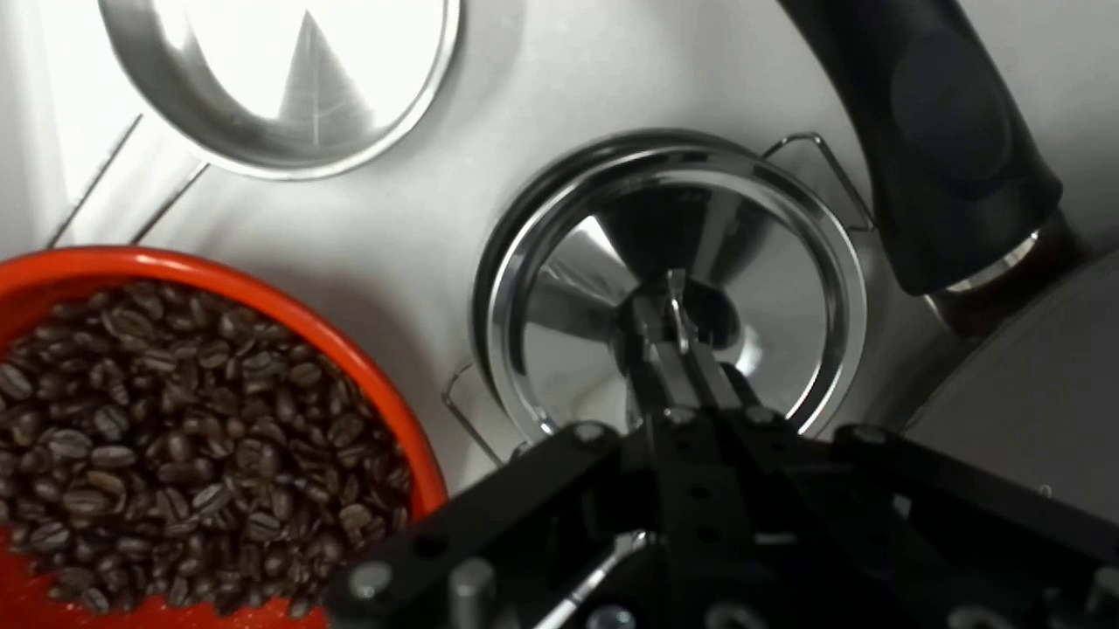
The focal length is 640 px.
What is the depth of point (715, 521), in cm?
9.2
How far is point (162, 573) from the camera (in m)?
0.217
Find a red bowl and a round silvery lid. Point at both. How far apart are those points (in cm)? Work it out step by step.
Red bowl: pixel (56, 276), depth ≈ 15.8 cm
Round silvery lid: pixel (662, 202), depth ≈ 17.4 cm
Gap in the image plane ≈ 15.3 cm
Depth gap = 17.4 − 15.8 = 1.6 cm
Distance = √(gap in the image plane² + depth gap²) = √(15.3² + 1.6²) = 15.4 cm
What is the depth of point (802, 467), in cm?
10.6
